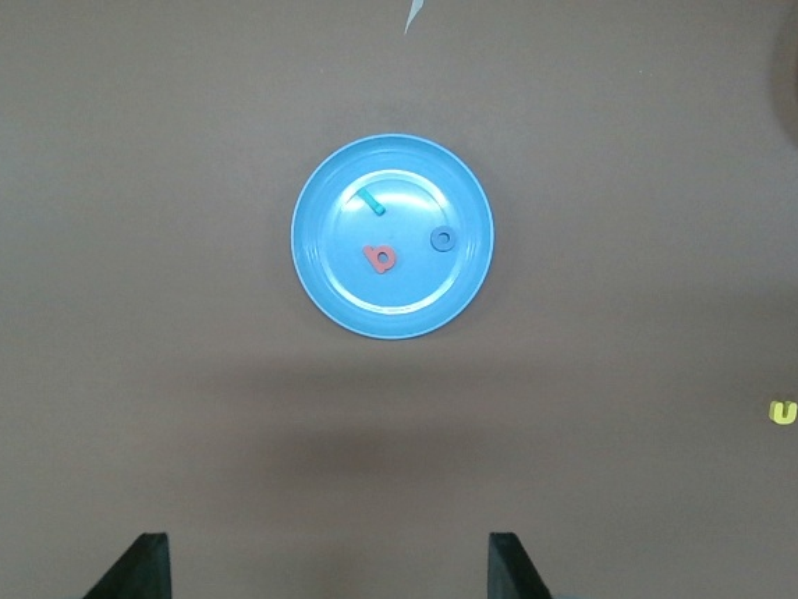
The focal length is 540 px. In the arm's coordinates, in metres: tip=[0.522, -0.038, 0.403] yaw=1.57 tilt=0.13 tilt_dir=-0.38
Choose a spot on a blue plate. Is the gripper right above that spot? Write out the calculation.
Blue plate: pixel (396, 315)
Where the gripper would land: (372, 322)
Gap right in the image: about 0.024 m
Gap up in the image: about 0.005 m
Image right, in the arm's axes = (cos(yaw), sin(yaw)) = (cos(1.57), sin(1.57)) = (0.001, 1.000)
Image up, in the arm's axes = (-sin(yaw), cos(yaw)) = (-1.000, 0.001)
Move = gap right * image right + gap up * image up = 0.024 * (0.001, 1.000) + 0.005 * (-1.000, 0.001) = (-0.005, 0.024) m
Target = tip + move = (0.522, -0.038) + (-0.005, 0.024) = (0.517, -0.014) m
Distance to move = sqrt((-0.005)^2 + 0.024^2) = 0.025 m
Lined up (within 0.02 m)? 0.025 >= 0.02, so no
